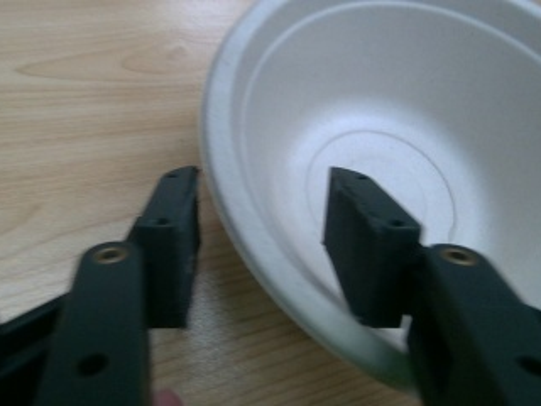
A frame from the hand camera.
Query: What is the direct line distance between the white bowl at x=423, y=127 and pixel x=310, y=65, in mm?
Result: 53
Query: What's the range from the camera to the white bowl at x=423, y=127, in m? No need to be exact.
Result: 0.15
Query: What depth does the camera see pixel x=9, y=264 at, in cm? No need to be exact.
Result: 10
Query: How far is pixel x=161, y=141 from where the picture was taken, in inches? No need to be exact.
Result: 5
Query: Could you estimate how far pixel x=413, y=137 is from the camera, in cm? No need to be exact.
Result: 15
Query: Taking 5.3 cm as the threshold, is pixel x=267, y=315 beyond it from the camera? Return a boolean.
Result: true
